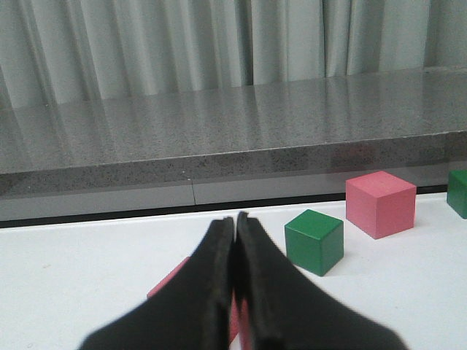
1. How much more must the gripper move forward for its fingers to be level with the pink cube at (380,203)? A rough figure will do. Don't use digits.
twenty-nine centimetres
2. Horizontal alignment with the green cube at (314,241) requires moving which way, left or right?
right
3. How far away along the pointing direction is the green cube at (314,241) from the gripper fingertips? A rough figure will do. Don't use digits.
twenty-three centimetres
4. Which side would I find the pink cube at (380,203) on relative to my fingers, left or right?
right
